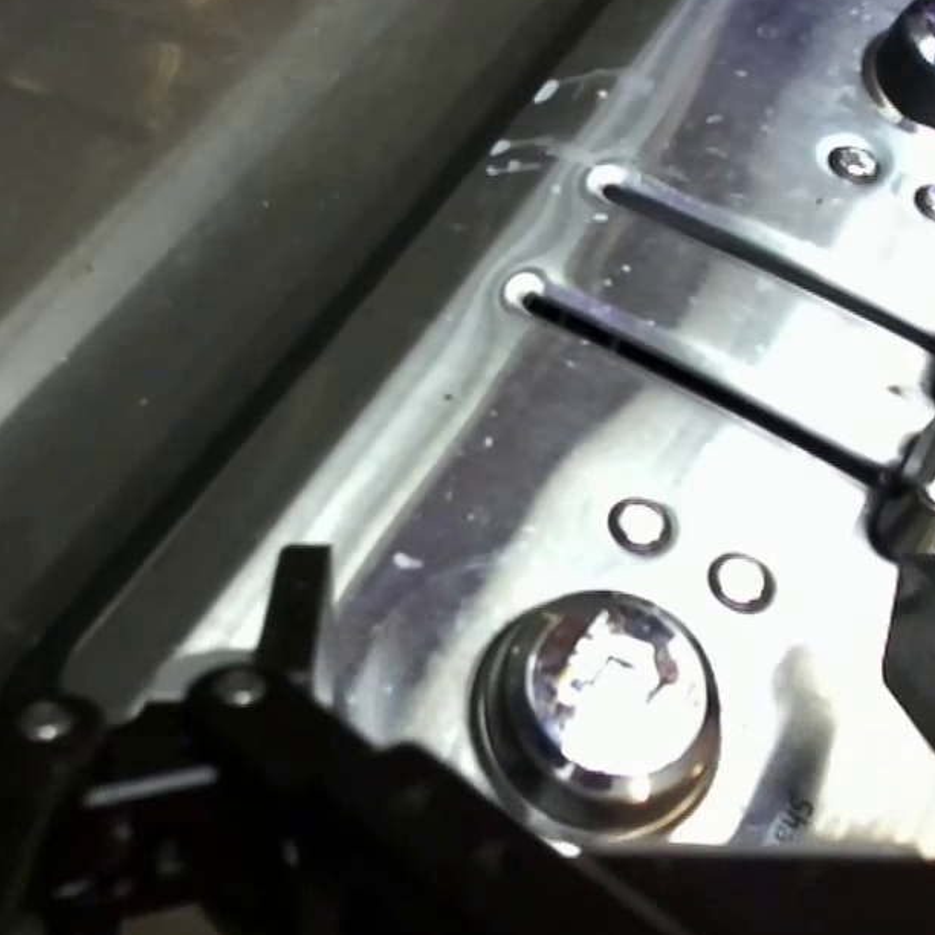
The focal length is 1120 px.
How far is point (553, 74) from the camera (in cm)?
26.5
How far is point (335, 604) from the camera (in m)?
0.19
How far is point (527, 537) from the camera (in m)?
0.20
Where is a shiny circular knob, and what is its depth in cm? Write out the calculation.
Pixel: (592, 691)
Edge pixels: (475, 711), (715, 711)
Apparent size = 715 − 475 = 240 px
Actual size ≈ 3.8 cm
Distance = focal length × actual size / apparent size = 1120 × 3.8 / 240 = 17.7 cm
